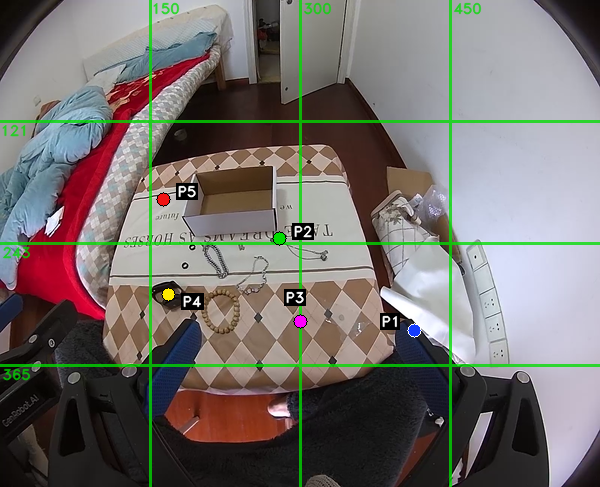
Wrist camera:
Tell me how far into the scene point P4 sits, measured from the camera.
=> about 39.4 centimeters
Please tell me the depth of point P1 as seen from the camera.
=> about 9.3 centimeters
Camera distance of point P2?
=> about 45.8 centimeters
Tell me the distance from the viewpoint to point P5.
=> about 50.3 centimeters
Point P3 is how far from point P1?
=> about 30.7 centimeters
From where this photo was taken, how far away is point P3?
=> about 38.4 centimeters
